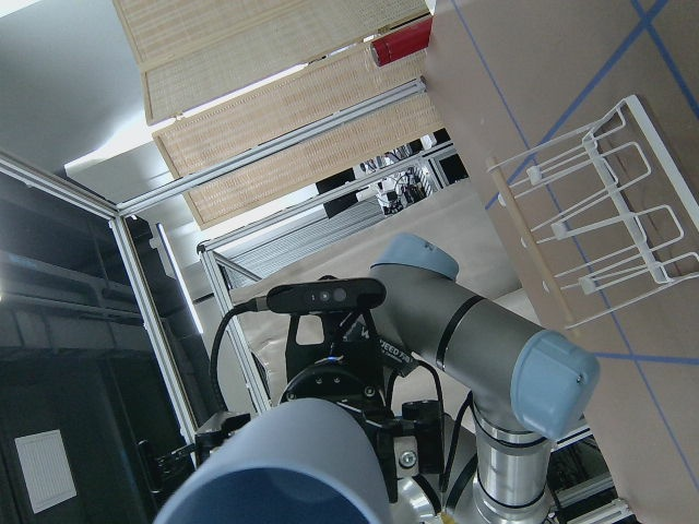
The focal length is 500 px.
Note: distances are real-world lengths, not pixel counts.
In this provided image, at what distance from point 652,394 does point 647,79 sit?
22.24 inches

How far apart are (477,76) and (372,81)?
0.870 metres

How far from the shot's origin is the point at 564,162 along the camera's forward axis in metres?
0.759

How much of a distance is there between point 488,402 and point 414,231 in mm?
1568

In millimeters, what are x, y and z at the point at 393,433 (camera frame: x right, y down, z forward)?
(26, 101, 293)

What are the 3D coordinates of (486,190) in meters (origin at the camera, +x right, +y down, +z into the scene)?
(0.345, -0.177, 1.273)

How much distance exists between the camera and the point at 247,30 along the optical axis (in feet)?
6.624

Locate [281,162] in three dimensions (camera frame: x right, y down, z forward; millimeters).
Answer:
(-259, -372, 1906)

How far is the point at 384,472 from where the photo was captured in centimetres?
28.4

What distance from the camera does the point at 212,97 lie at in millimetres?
1821

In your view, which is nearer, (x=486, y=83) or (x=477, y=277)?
(x=486, y=83)

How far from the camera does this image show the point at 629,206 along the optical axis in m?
0.708

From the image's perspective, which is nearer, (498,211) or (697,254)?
(697,254)

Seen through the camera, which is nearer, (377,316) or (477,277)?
(377,316)

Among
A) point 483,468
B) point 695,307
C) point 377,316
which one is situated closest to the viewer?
point 377,316

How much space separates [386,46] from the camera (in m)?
1.236

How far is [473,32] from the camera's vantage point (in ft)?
3.157

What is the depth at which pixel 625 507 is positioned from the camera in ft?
3.941

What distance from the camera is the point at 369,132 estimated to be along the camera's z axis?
1909mm

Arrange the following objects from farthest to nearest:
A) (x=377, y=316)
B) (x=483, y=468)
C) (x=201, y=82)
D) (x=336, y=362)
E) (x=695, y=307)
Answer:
(x=201, y=82) → (x=695, y=307) → (x=483, y=468) → (x=377, y=316) → (x=336, y=362)

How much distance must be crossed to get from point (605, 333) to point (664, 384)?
0.154m

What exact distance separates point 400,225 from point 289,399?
1.653 m

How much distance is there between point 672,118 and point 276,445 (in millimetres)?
580
